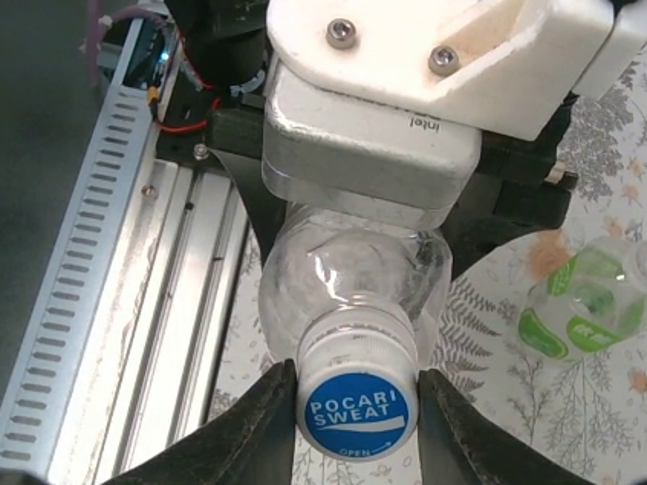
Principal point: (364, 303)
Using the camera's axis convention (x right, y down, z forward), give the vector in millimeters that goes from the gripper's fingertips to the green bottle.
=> [153, -22, 234]
